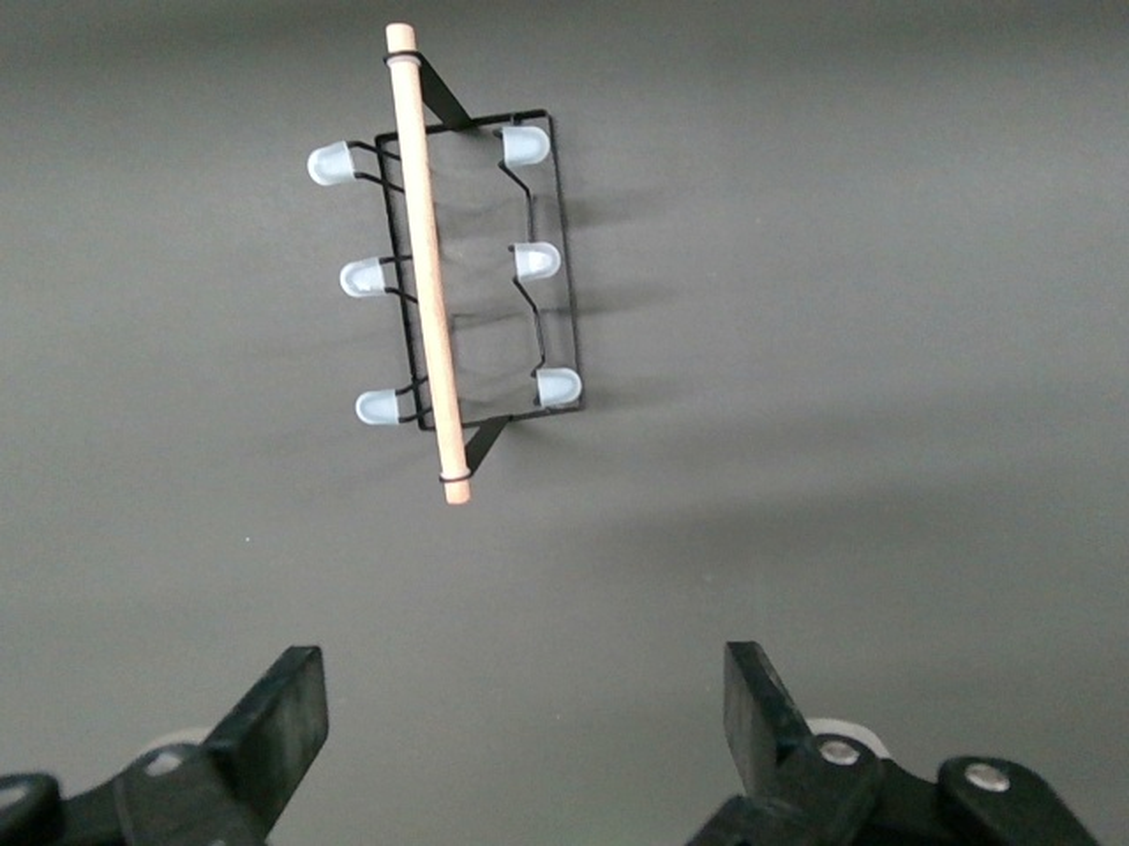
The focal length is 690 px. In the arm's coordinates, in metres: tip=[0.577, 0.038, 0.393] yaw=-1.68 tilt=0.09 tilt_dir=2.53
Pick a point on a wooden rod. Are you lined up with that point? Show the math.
Wooden rod: at (401, 36)
Going straight down, the gripper lands at: (578, 425)
Gap right in the picture ≈ -0.075 m
Gap up in the picture ≈ 0.222 m
Picture right, in the arm's axes = (cos(yaw), sin(yaw)) = (cos(-1.68), sin(-1.68)) = (-0.109, -0.994)
Picture up, in the arm's axes = (-sin(yaw), cos(yaw)) = (0.994, -0.109)
Move = gap right × picture right + gap up × picture up = -0.075 × (-0.109, -0.994) + 0.222 × (0.994, -0.109) = (0.229, 0.050) m
Goal = tip + move = (0.577, 0.038) + (0.229, 0.050) = (0.806, 0.088) m
Length of the move = √(0.229² + 0.050²) = 0.234 m
Lined up (within 0.02 m)? 0.234 ≥ 0.02, so no
